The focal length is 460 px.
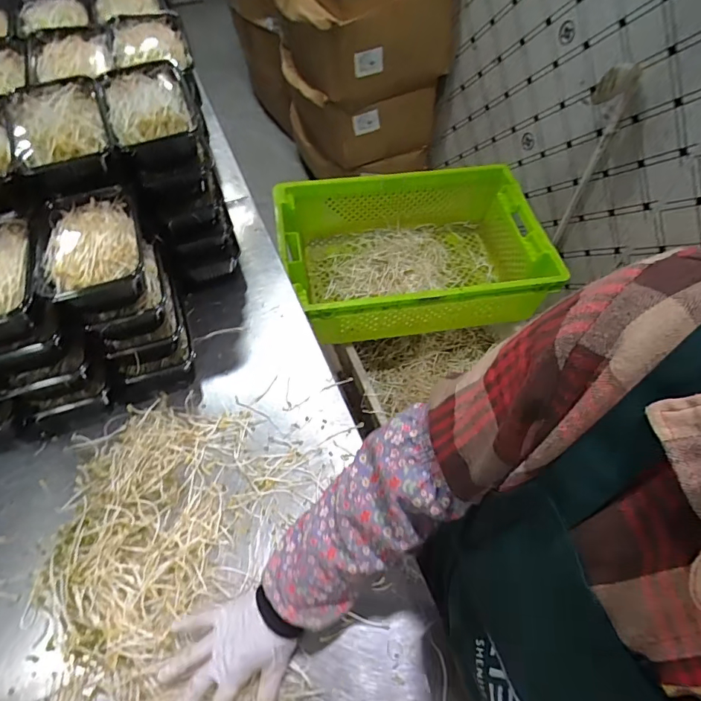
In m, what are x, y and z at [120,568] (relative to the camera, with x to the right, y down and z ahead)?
(-0.292, 0.277, 0.582)

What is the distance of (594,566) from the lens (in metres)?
0.255

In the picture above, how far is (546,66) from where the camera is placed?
1.441m

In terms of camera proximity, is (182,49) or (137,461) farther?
(182,49)

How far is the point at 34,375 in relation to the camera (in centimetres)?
61.4

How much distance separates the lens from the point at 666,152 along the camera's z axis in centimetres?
116.7

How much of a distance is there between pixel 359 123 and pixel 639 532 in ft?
6.095

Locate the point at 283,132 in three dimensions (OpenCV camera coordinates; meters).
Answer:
(-0.378, -1.237, 2.600)

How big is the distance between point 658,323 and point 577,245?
148.3 centimetres

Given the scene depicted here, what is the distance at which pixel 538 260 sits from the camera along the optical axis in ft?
3.471

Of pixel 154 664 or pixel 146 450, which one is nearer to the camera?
pixel 154 664

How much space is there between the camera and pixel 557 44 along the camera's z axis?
1.369 meters

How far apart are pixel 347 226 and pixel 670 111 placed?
2.761ft

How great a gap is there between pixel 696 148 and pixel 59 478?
4.889ft

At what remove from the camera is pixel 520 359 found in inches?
11.79

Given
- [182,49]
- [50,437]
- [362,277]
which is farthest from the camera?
[362,277]

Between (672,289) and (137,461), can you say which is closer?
(672,289)

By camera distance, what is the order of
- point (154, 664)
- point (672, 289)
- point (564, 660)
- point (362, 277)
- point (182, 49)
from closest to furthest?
point (672, 289) < point (564, 660) < point (154, 664) < point (182, 49) < point (362, 277)

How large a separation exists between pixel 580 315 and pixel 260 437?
53.6 cm

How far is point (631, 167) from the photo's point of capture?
1.278m

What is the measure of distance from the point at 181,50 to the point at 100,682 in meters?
0.908

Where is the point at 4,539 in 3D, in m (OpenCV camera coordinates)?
(-0.463, 0.252, 0.612)

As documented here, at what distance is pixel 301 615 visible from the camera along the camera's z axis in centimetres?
48.1
